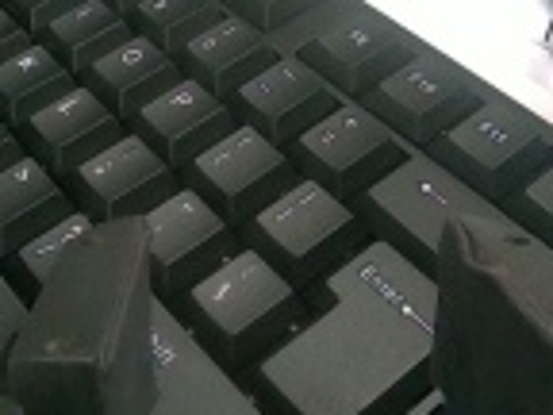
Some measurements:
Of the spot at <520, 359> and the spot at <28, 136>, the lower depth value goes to the spot at <520, 359>.
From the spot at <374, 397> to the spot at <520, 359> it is 55 millimetres.
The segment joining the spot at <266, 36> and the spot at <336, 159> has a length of 45 millimetres.
